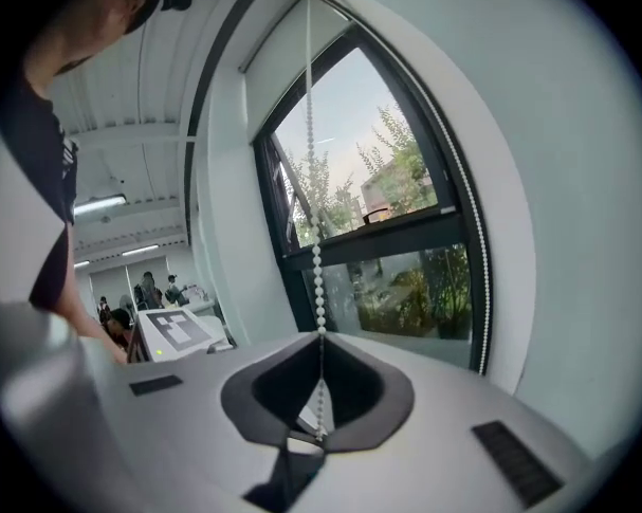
Q1. depth from camera for the spot at column 232, row 255
A: 64.7 cm
B: 46.1 cm
A1. A: 64.7 cm

Q2. Need depth of the spot at column 272, row 306 from the camera.
A: 73.1 cm
B: 115.1 cm
A2. A: 73.1 cm

Q3. The spot at column 419, row 120 is how far from the spot at column 181, row 190?
A: 470.0 cm
B: 335.7 cm
A3. B: 335.7 cm

